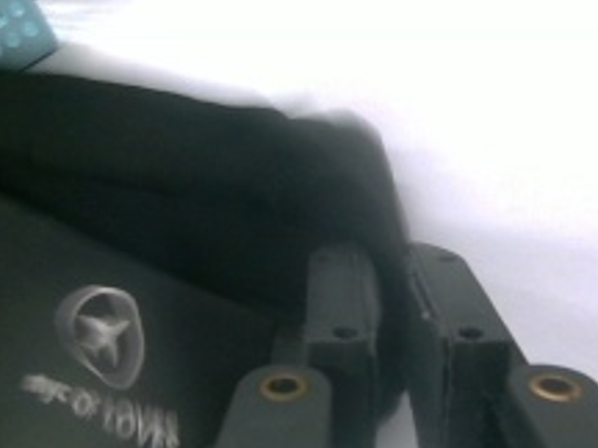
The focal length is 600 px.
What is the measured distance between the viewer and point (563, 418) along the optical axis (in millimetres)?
60

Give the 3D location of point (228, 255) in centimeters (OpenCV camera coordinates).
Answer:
(-1.9, 0.9, 16.4)

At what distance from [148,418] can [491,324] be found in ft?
0.317

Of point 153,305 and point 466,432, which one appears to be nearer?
point 466,432

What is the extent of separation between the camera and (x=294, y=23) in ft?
1.206

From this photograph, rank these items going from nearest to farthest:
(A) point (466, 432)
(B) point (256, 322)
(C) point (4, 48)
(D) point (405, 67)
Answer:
(A) point (466, 432) < (B) point (256, 322) < (D) point (405, 67) < (C) point (4, 48)

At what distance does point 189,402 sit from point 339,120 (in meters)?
0.165

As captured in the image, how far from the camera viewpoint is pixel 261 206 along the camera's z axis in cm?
16.2

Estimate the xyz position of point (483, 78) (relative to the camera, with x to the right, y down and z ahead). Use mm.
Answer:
(81, -64, 264)

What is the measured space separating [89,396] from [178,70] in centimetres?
26.1

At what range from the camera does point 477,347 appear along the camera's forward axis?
74 millimetres

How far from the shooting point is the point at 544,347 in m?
0.162

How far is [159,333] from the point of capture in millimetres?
155

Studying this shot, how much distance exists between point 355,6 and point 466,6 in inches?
2.75

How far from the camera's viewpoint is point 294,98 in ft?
0.993

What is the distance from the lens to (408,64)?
0.956 feet

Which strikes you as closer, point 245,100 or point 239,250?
point 239,250

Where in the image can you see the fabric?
(20, 266)
